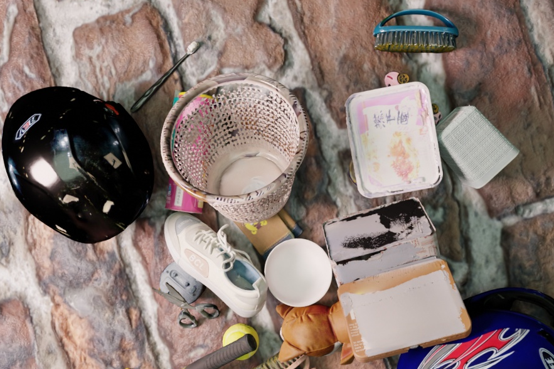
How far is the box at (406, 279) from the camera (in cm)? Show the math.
Edges: (378, 206), (413, 347)
Real size ~ 23.2 cm
Size in the image = sqrt((413 - 378)**2 + (347 - 206)**2) = 145 px
Focal length ~ 580 px
Distance from the camera = focal length * real size / size in the image = 580 * 23.2 / 145 = 92.8 cm
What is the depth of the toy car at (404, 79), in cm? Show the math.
Edges: (385, 74), (441, 116)
Real size ~ 12.1 cm
Size in the image = sqrt((441 - 385)**2 + (116 - 74)**2) = 70 px
Distance from the camera = focal length * real size / size in the image = 580 * 12.1 / 70 = 100.3 cm
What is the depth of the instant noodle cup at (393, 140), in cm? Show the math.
Edges: (386, 86), (404, 193)
Real size ~ 17.8 cm
Size in the image = sqrt((404 - 386)**2 + (193 - 86)**2) = 109 px
Distance from the camera = focal length * real size / size in the image = 580 * 17.8 / 109 = 94.7 cm
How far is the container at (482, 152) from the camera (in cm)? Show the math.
Edges: (443, 118), (498, 173)
Real size ~ 12.9 cm
Size in the image = sqrt((498 - 443)**2 + (173 - 118)**2) = 78 px
Distance from the camera = focal length * real size / size in the image = 580 * 12.9 / 78 = 95.9 cm
